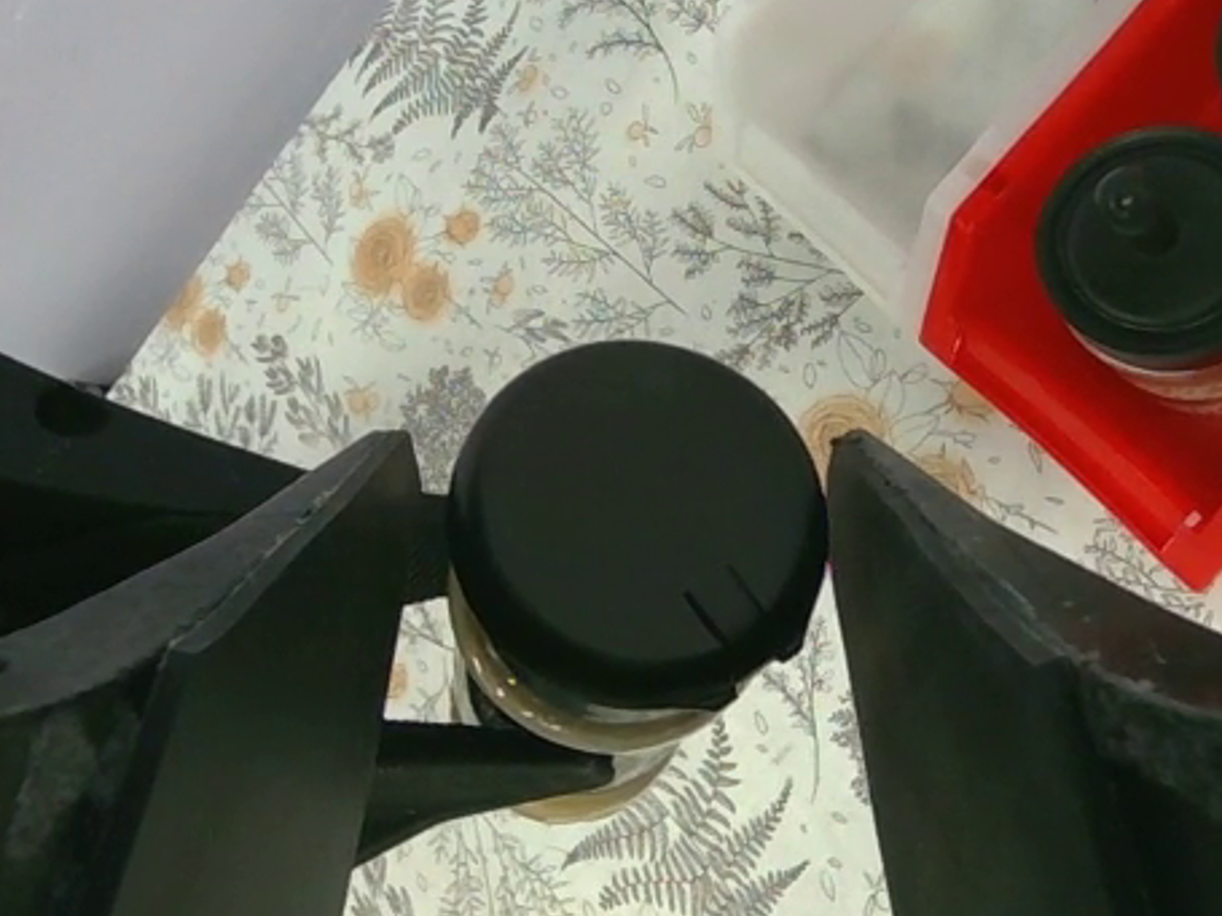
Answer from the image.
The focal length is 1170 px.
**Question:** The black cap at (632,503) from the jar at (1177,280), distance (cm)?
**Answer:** Approx. 21.8 centimetres.

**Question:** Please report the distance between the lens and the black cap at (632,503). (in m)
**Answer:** Approx. 0.125 metres.

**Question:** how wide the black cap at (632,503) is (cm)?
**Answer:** Approx. 4.0 centimetres.

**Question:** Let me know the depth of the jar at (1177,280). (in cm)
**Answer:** Approx. 29.1 centimetres.

